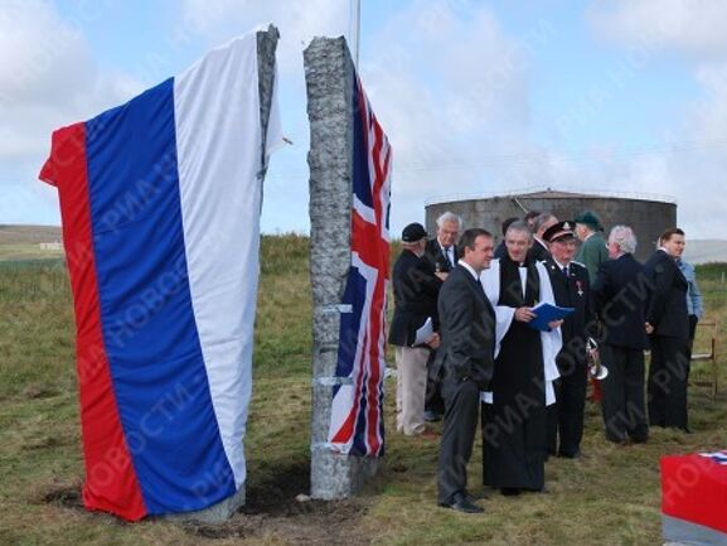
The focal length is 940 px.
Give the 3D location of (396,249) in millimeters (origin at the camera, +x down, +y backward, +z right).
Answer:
(-655, -25771, 896)

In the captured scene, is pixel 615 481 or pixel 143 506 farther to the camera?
pixel 615 481

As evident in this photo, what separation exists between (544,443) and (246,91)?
3134mm

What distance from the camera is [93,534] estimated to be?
5.59 meters

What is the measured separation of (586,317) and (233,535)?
154 inches

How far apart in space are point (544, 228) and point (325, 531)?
3.52m

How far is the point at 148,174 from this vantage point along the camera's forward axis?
5890mm

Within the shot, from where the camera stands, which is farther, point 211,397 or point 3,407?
point 3,407

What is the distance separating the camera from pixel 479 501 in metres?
6.25

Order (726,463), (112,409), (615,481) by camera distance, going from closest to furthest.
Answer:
(726,463), (112,409), (615,481)

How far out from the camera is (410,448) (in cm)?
810

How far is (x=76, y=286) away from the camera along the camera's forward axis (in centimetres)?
601

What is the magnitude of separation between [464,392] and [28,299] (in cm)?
1369

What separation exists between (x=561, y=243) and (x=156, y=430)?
12.1 feet

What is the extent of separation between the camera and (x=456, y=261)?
6.49 m

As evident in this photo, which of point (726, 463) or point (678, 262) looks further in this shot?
point (678, 262)

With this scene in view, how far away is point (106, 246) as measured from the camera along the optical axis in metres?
5.95

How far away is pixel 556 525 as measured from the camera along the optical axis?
5671 mm

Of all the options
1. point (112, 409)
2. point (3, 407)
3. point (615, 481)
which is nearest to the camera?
point (112, 409)

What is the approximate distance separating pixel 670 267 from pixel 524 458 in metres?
3.30

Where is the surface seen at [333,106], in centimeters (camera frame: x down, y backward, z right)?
(-107, -608, -20)

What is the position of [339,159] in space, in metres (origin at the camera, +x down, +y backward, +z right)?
(-0.74, -6.11, -0.16)

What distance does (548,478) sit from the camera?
23.1ft
